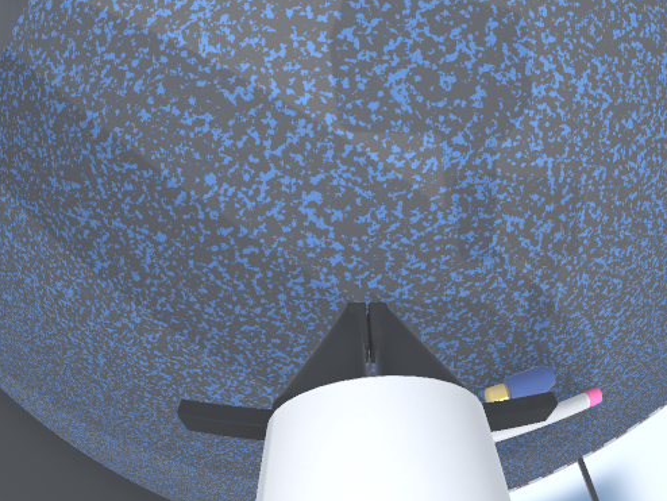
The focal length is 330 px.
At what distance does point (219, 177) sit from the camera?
11.1 centimetres

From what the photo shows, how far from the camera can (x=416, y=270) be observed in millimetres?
129

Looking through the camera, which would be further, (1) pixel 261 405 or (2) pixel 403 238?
(1) pixel 261 405

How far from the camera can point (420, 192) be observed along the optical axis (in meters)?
0.112

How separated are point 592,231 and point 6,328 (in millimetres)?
401

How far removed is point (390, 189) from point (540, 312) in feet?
0.339

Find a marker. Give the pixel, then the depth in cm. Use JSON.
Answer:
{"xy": [561, 412], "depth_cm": 18.0}

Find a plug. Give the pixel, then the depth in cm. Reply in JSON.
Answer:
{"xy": [523, 384], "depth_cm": 15.4}

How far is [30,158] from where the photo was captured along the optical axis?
4.11 inches

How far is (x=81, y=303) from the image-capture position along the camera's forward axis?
0.486 feet

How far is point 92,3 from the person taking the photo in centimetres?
7.4

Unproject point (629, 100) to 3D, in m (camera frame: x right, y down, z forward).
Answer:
(0.119, -0.060, 0.085)

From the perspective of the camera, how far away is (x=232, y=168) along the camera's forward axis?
0.109 m

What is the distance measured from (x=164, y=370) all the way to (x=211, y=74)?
164 millimetres

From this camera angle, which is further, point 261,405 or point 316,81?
point 261,405

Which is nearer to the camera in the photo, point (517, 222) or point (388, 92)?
point (388, 92)

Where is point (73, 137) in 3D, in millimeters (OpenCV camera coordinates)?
(-107, -46, 101)

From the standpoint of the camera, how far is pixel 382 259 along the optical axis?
127 millimetres

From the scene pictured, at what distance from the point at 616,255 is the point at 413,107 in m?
0.129
